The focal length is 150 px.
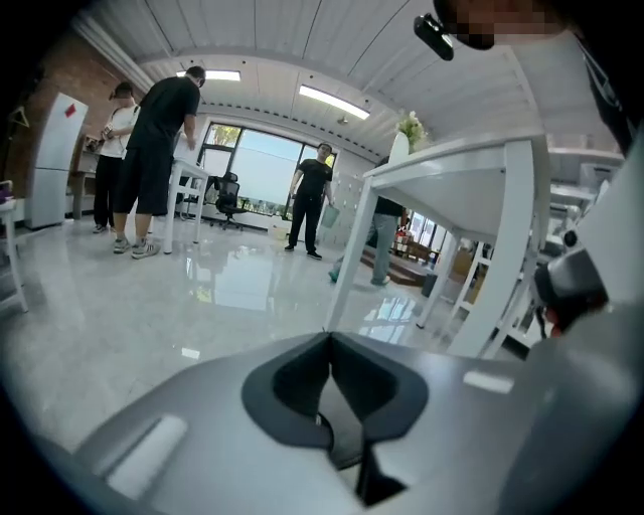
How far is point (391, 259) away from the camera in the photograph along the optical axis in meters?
2.857

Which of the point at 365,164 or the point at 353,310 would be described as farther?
the point at 365,164

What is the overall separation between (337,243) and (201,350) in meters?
3.484

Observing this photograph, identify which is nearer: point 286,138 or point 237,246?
point 237,246

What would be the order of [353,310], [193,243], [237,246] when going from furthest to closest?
[237,246]
[193,243]
[353,310]

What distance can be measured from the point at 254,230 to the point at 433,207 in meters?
3.423

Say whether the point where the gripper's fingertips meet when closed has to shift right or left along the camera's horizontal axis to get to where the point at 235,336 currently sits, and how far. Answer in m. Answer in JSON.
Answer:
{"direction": "left", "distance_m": 0.361}

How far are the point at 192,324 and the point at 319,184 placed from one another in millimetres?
2146

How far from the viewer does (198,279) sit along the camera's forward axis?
31.08 inches

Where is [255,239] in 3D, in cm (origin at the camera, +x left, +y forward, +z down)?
(119.5, 239.5, -27.7)

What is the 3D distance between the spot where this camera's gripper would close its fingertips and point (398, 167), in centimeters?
48.4

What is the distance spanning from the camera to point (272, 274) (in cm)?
124.9

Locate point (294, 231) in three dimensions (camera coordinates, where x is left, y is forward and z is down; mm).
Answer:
(487, 2257, -374)

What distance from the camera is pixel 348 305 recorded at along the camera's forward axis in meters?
1.059

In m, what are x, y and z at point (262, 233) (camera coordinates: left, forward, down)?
(1.388, 3.113, -0.489)

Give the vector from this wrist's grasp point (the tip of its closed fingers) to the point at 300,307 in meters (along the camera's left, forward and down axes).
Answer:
(0.162, 0.753, 0.248)

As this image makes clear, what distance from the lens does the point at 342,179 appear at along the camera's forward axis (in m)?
3.328

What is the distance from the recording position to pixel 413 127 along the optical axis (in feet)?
1.465

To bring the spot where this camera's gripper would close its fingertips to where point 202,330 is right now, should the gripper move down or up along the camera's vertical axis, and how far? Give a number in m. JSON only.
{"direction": "down", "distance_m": 0.236}

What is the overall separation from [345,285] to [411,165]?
19.44 inches

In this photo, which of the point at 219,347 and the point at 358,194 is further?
the point at 358,194

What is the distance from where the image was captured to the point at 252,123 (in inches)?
106.27

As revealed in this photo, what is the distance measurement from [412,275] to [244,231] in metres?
3.163

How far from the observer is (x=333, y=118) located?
8.553ft

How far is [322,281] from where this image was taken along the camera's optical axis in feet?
4.641

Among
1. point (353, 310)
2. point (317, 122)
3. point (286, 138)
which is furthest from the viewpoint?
point (286, 138)

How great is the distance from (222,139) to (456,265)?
791.8 cm
